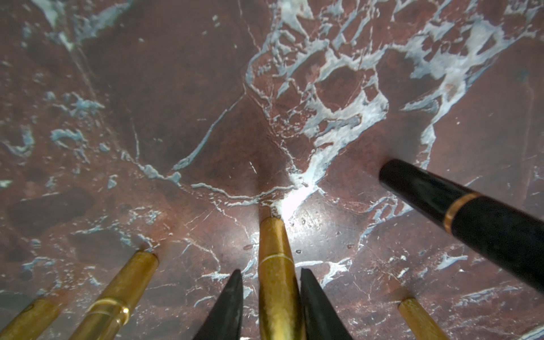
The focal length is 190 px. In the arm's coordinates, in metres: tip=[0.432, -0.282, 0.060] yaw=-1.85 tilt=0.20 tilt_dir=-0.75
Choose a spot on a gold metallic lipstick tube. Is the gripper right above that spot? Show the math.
Gold metallic lipstick tube: at (277, 294)
Spot straight below the gripper: (271, 277)
Gap right in the image ≈ 0.001 m
Gap up in the image ≈ 0.008 m, after correcting for the viewing angle (in raw pixels, the point is below the landing spot)
Image right, in the arm's axes = (cos(yaw), sin(yaw)) = (cos(-1.85), sin(-1.85)) = (-0.276, -0.961)
Image up, in the arm's axes = (-sin(yaw), cos(yaw)) = (0.961, -0.276)
Move = gap right × image right + gap up × image up = 0.001 × (-0.276, -0.961) + 0.008 × (0.961, -0.276) = (0.007, -0.003) m
Target = tip + move = (0.432, -0.282) + (0.007, -0.003) = (0.439, -0.285) m
Distance to move = √(0.007² + (-0.003)²) = 0.008 m
Lined up (within 0.02 m)? 0.008 < 0.02, so yes
